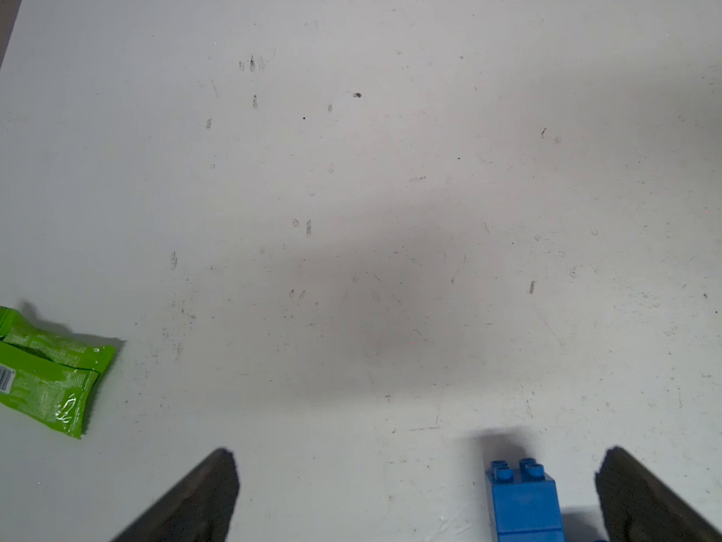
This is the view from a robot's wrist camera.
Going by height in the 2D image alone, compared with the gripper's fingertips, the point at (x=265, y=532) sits lower.
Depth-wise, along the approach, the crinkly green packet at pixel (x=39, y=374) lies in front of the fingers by 0.11 metres.
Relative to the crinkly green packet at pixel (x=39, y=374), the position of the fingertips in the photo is lower.
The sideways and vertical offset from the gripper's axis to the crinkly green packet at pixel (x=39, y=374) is 0.23 metres left and 0.08 metres down.
